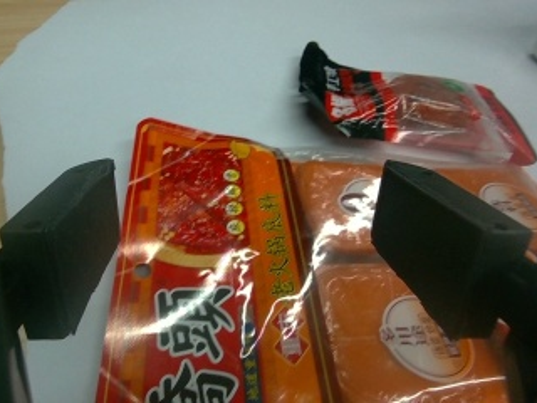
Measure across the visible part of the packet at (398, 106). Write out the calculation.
Physical span: about 15.5 cm
Edge pixels: (299, 81), (528, 140)
Span in the image = sqrt((528 - 299)^2 + (140 - 81)^2) = 236 px
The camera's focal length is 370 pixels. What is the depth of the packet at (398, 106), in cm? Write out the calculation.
Distance from the camera = focal length * physical span / span in the image = 370 * 15.5 / 236 = 24.3 cm
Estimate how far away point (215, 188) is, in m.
0.20
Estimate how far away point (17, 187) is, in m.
0.19
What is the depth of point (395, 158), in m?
0.24
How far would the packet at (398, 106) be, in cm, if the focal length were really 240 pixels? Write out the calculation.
Distance from the camera = focal length * physical span / span in the image = 240 * 15.5 / 236 = 15.8 cm
